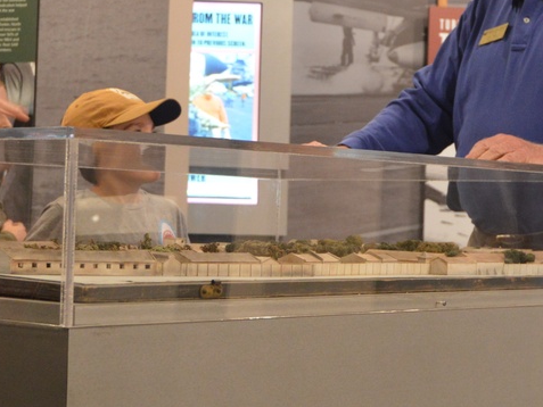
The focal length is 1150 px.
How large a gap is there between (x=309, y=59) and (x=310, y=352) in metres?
5.88

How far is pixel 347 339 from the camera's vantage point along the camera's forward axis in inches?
52.6

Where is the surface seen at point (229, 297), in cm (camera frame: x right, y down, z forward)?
(-5, 10, 123)

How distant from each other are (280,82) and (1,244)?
5.77 metres

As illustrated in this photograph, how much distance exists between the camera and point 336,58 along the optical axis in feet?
23.2

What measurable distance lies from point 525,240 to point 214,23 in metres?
5.17

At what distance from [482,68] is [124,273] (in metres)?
1.58

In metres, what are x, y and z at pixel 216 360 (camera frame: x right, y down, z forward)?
(-0.06, 0.16, 1.18)

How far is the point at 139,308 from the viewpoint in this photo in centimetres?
112

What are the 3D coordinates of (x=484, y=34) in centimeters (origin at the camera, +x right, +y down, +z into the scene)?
(48, -38, 261)

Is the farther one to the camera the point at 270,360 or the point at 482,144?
the point at 482,144

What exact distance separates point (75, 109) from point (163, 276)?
58.3 inches

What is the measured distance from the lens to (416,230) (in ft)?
5.58

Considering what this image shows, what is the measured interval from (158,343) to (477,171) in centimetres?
66

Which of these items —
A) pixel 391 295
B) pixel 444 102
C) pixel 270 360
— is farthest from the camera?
pixel 444 102

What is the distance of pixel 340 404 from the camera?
1321 millimetres

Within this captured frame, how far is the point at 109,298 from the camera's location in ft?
3.56

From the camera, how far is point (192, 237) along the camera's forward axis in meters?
1.31

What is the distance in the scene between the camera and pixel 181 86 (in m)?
4.00

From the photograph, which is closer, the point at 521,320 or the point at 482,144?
the point at 521,320

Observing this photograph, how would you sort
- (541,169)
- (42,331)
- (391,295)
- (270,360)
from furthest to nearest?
(541,169) → (391,295) → (270,360) → (42,331)

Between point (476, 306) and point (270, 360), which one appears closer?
point (270, 360)

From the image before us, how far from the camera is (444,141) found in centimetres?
277
